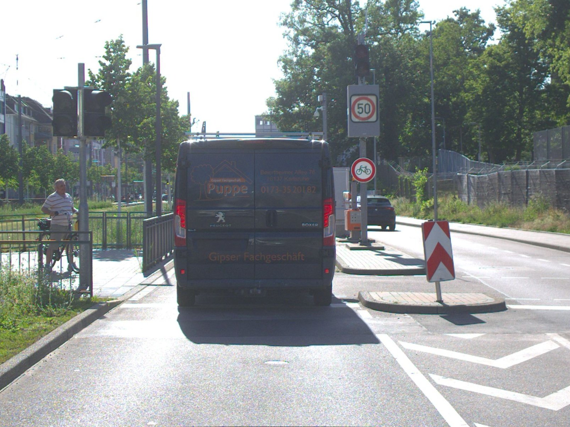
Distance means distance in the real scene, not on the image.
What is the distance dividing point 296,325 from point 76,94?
7.03 metres

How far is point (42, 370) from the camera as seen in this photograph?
10.3m

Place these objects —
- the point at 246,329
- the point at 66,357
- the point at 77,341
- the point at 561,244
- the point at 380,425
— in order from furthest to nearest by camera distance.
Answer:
the point at 561,244 > the point at 246,329 > the point at 77,341 > the point at 66,357 > the point at 380,425

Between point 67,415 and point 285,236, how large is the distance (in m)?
6.72

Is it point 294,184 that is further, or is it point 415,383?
point 294,184

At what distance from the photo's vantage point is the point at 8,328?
41.6 feet

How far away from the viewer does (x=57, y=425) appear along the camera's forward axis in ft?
25.7

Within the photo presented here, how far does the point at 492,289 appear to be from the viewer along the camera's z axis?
18899 mm

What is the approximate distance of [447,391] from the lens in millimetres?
9308

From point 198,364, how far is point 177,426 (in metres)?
2.90

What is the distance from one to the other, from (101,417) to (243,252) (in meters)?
6.49

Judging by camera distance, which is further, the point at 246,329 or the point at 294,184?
the point at 294,184

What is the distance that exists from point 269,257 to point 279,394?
5532 millimetres

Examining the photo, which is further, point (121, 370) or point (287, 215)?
point (287, 215)

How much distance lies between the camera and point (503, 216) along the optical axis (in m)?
50.1

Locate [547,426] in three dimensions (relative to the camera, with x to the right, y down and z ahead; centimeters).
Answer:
(170, 137, 793)

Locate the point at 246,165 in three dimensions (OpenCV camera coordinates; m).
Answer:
(-0.46, -0.57, 14.66)

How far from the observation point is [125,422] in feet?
25.6

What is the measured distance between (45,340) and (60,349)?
0.46m

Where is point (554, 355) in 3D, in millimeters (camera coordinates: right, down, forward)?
(2503, 1311, 11360)

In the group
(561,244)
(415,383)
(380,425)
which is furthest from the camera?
(561,244)

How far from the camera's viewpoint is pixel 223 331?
13.2 meters

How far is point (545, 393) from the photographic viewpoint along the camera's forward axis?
9.21 meters
